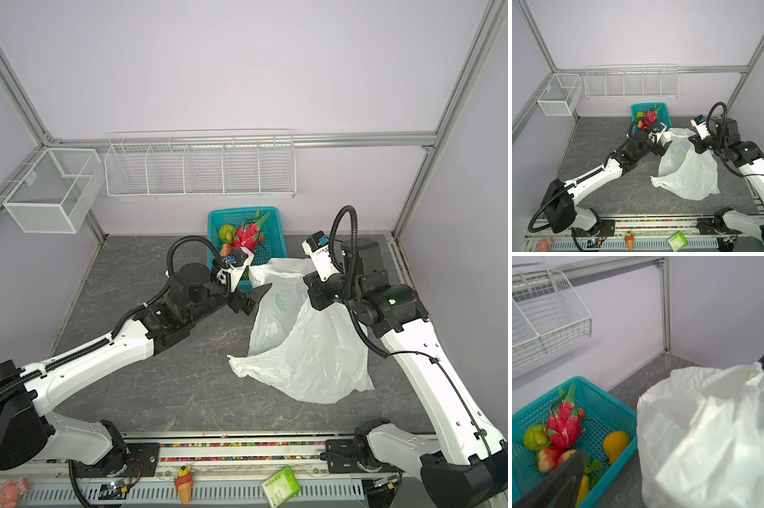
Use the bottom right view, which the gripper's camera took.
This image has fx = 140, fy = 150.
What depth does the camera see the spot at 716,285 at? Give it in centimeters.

49.2 cm

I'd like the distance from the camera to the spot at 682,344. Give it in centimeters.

72.2 cm

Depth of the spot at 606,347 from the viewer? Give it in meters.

0.569 m

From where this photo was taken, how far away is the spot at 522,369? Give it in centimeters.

42.7 cm

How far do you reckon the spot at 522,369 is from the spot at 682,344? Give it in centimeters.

65.3 cm

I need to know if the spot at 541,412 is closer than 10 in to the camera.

no

